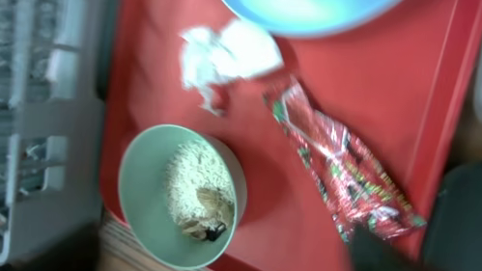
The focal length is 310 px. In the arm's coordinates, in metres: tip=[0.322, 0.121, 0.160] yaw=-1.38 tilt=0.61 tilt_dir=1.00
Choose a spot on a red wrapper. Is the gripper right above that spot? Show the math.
Red wrapper: pixel (364, 200)
Going straight down, the gripper lands at: (321, 158)
Gap right in the picture ≈ 0.031 m
Gap up in the picture ≈ -0.026 m
Picture right, in the arm's axes = (cos(yaw), sin(yaw)) = (cos(-1.38), sin(-1.38)) = (0.190, -0.982)
Picture up, in the arm's axes = (-sin(yaw), cos(yaw)) = (0.982, 0.190)
Move = gap right · picture right + gap up · picture up = 0.031 · (0.190, -0.982) + (-0.026) · (0.982, 0.190) = (-0.020, -0.035) m
New position = tip + move = (0.322, 0.121) + (-0.020, -0.035) = (0.302, 0.086) m
Distance to move = √((-0.020)² + (-0.035)²) = 0.040 m
Lined up (within 0.02 m)? 0.040 ≥ 0.02, so no
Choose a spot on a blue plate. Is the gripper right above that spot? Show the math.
Blue plate: pixel (299, 10)
Going straight down, the gripper lands at: (321, 158)
Gap right in the picture ≈ -0.018 m
Gap up in the picture ≈ 0.114 m
Picture right, in the arm's axes = (cos(yaw), sin(yaw)) = (cos(-1.38), sin(-1.38)) = (0.190, -0.982)
Picture up, in the arm's axes = (-sin(yaw), cos(yaw)) = (0.982, 0.190)
Move = gap right · picture right + gap up · picture up = -0.018 · (0.190, -0.982) + 0.114 · (0.982, 0.190) = (0.109, 0.039) m
New position = tip + move = (0.322, 0.121) + (0.109, 0.039) = (0.431, 0.160) m
Distance to move = √(0.109² + 0.039²) = 0.116 m
Lined up (within 0.02 m)? 0.116 ≥ 0.02, so no
